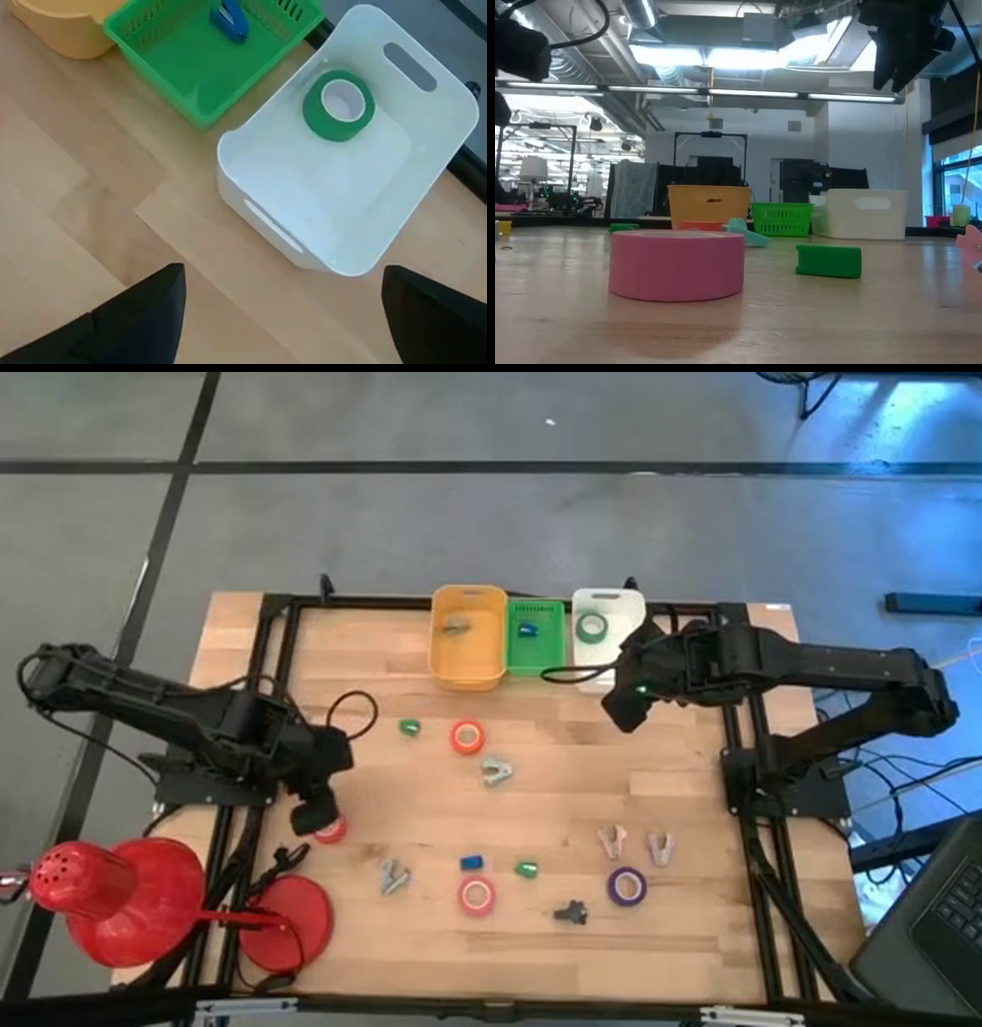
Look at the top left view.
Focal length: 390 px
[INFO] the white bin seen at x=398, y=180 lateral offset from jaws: right 12.6cm
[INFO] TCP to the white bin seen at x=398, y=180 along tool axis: 25.9cm
